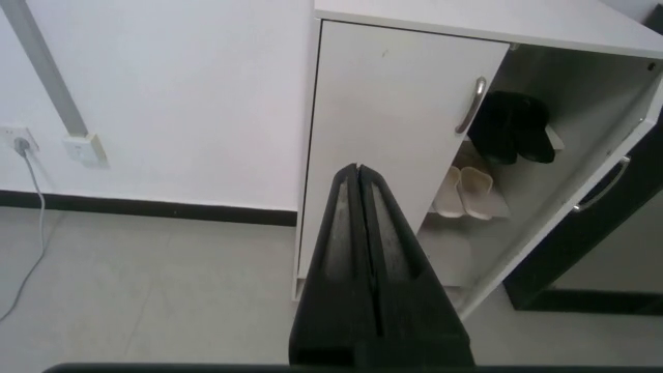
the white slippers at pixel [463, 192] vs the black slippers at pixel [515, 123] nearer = the black slippers
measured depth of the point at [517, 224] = 75.5 centimeters
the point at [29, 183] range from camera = 96.4 centimeters
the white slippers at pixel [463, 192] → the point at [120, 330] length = 89.6 centimeters
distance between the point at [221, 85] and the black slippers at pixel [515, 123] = 61.0 centimeters
